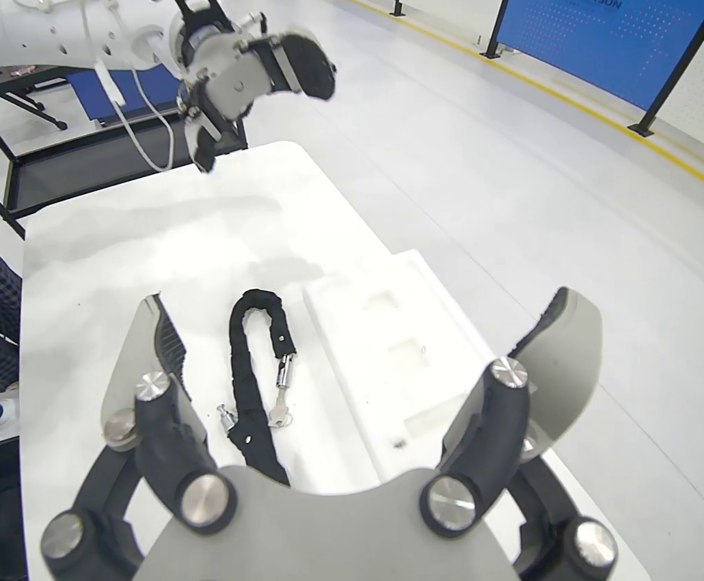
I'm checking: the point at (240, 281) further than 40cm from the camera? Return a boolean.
True
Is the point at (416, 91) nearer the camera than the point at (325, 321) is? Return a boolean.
False
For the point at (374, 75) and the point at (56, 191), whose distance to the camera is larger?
point at (374, 75)
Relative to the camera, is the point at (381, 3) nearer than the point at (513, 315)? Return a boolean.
False
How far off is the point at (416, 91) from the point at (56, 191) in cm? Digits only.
237
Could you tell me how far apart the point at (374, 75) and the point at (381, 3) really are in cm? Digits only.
228
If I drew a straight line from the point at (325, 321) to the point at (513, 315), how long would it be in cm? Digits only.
105
